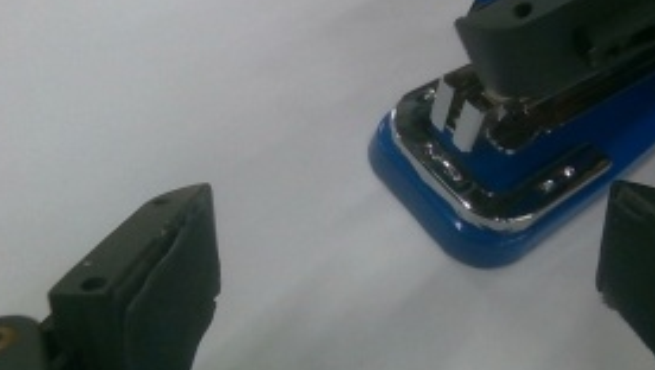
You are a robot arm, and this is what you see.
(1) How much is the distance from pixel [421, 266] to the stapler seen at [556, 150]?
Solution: around 5.0 centimeters
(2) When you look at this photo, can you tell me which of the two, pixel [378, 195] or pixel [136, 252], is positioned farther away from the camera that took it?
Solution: pixel [378, 195]
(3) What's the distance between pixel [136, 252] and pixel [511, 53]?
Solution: around 7.0 centimeters
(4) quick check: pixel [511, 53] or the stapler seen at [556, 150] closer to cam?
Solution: pixel [511, 53]
